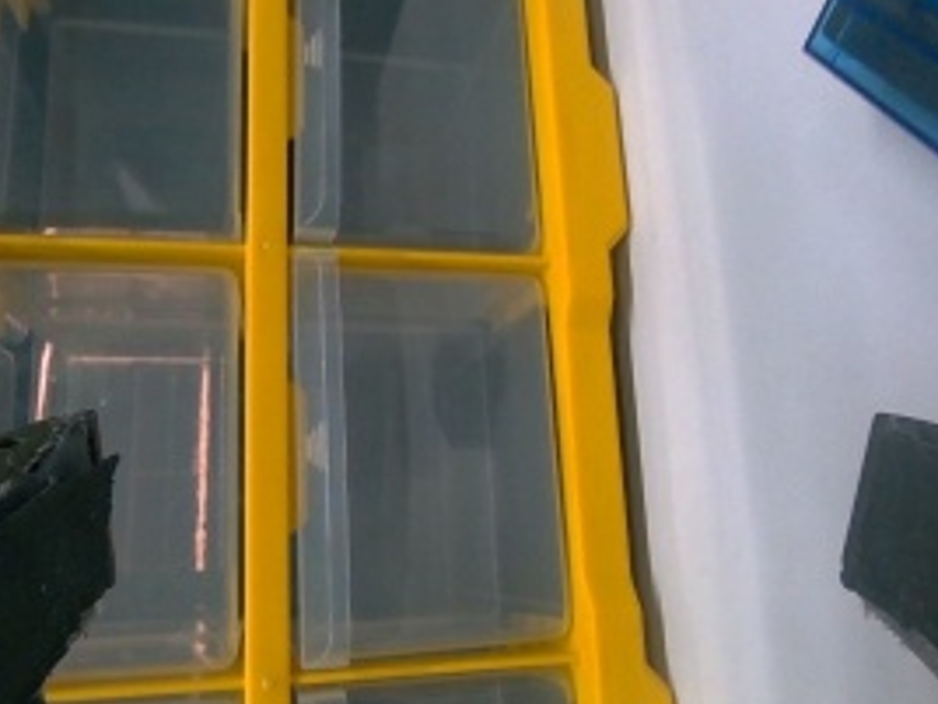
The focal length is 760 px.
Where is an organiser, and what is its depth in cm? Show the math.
Position in the image: (428, 537)
Edges: (427, 273), (432, 647)
Apparent size = √((432 - 427)² + (647 - 273)²) = 374 px
Physical size ≈ 11.1 cm
Distance = focal length × physical size / apparent size = 760 × 11.1 / 374 = 22.6 cm
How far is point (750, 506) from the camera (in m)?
0.185
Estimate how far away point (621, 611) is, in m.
0.218
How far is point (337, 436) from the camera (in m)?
0.207
